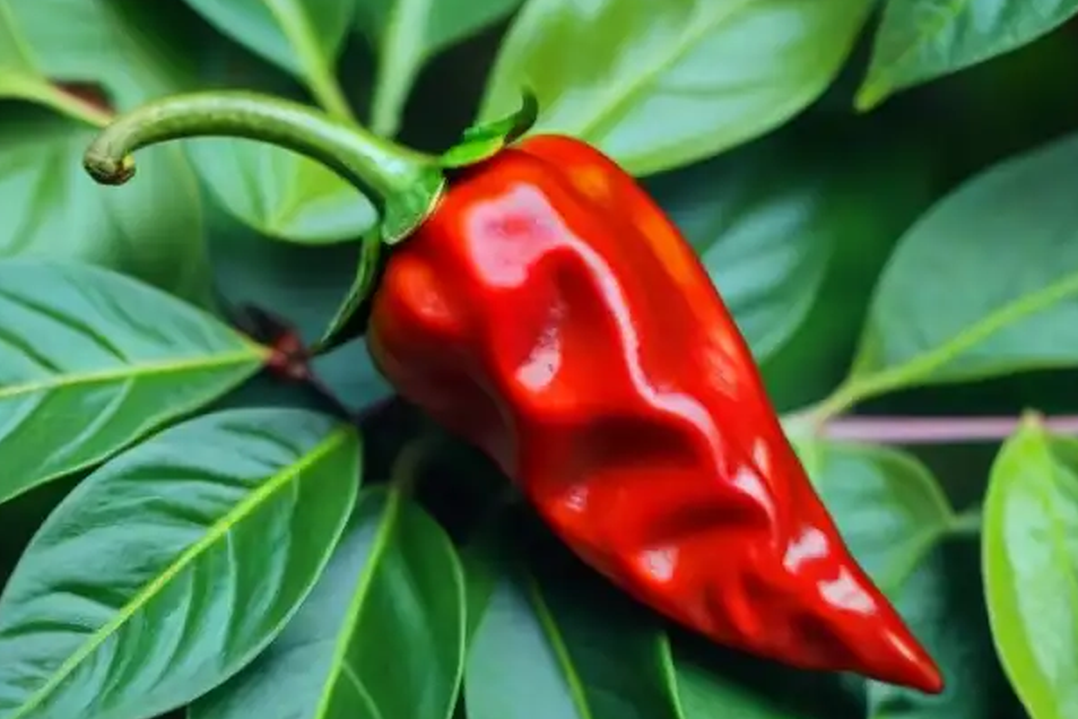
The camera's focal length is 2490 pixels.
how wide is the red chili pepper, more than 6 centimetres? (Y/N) N
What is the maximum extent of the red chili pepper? 8.0 centimetres
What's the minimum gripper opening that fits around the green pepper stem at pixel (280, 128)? 0.5 centimetres
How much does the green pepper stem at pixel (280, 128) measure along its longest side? 3.7 centimetres
